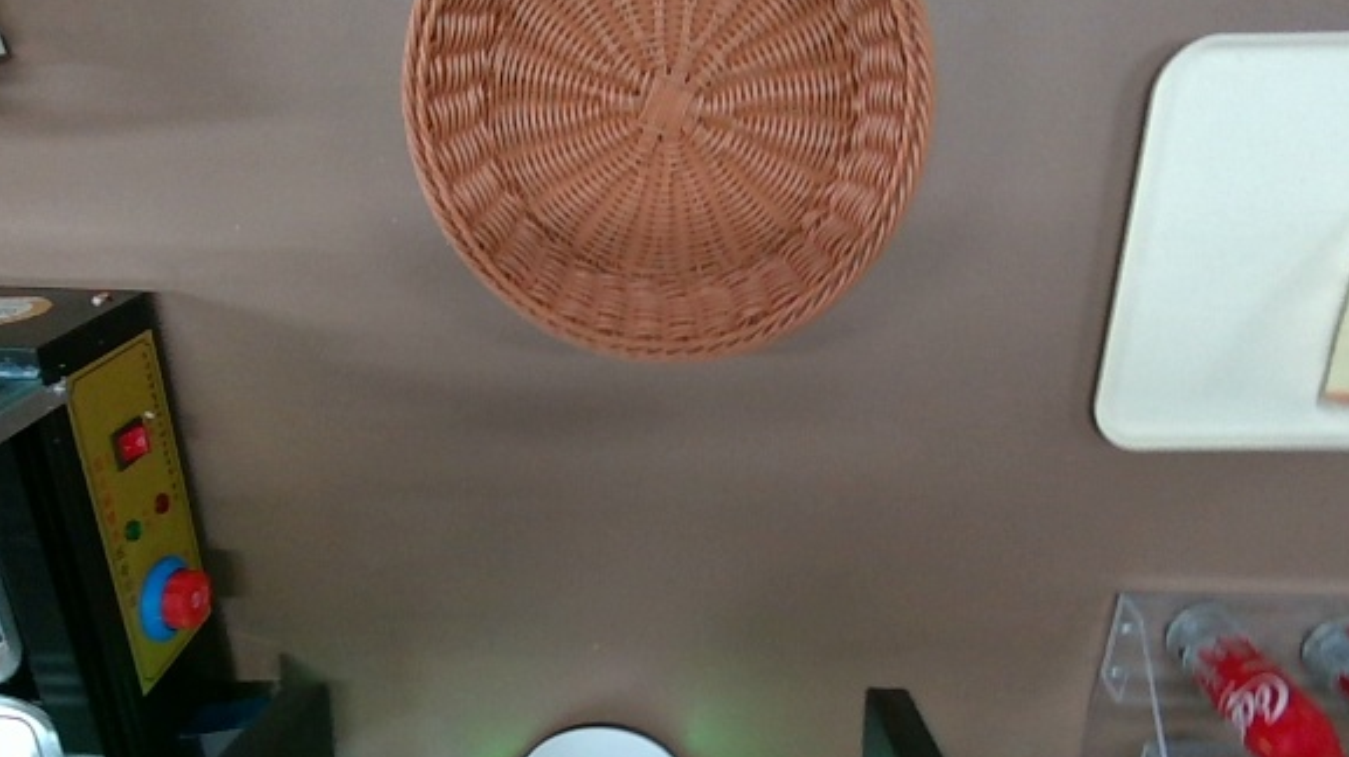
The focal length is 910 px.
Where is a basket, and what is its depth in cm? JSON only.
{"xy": [669, 71], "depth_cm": 53.4}
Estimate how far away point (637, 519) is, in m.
0.669
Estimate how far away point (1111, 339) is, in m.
0.602
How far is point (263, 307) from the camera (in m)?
0.610
